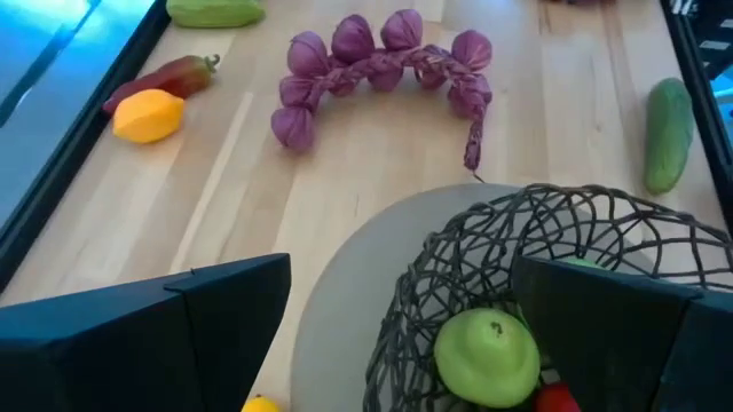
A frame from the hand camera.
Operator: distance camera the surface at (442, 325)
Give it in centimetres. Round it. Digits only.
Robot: 30
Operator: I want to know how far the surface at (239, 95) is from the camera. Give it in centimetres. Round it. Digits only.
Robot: 47
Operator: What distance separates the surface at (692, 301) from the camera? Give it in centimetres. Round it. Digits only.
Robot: 6
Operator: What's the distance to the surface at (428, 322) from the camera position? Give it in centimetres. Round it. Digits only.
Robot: 32
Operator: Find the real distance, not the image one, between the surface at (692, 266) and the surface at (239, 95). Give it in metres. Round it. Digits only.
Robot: 0.54
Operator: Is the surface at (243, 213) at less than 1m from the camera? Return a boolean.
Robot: True
